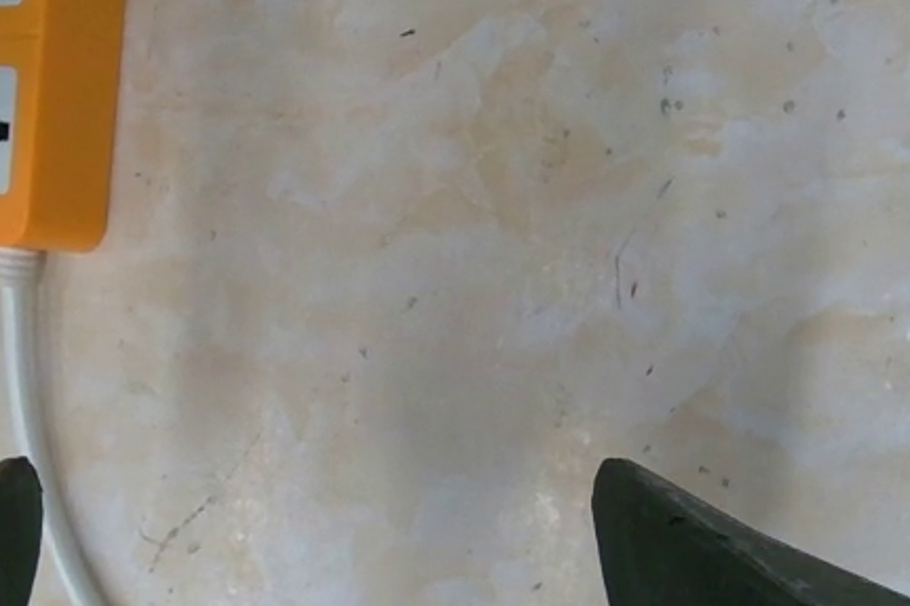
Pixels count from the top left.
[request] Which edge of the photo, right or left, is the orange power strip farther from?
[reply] right
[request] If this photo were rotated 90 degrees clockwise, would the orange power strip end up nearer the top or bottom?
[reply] top
